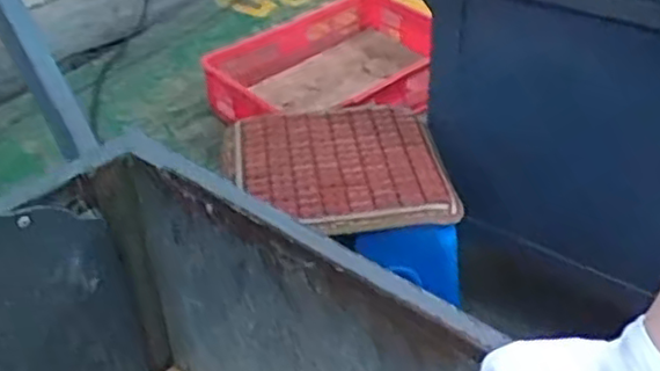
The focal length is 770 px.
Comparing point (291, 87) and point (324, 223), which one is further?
point (291, 87)

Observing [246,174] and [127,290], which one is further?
[246,174]

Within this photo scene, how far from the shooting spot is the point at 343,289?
0.54 meters

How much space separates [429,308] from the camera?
1.627 ft

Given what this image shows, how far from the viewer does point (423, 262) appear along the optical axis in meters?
0.93

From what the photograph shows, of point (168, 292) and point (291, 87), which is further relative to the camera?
point (291, 87)

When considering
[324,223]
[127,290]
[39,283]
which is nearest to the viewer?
[39,283]

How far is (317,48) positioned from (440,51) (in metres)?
1.01

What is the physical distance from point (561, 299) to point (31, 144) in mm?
1190

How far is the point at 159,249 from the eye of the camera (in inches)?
27.68

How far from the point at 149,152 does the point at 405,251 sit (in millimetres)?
379

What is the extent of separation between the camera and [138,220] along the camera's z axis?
680 millimetres

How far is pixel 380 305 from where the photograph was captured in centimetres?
51.7

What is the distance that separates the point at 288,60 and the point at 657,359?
5.570 feet

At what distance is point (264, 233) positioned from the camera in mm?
576

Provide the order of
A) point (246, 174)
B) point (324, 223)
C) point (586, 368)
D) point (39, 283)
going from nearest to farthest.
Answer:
1. point (586, 368)
2. point (39, 283)
3. point (324, 223)
4. point (246, 174)

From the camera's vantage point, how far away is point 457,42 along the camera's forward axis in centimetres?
111.5

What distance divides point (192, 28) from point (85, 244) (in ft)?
4.93

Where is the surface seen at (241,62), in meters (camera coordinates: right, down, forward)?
(-0.216, -0.301, 1.868)

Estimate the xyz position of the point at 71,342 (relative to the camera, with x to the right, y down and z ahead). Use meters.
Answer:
(-0.236, 0.143, 0.694)

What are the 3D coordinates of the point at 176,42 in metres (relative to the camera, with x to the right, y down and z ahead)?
(-0.410, -0.382, 2.045)

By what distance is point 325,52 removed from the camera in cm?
210.5

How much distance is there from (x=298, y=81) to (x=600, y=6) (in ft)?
3.84
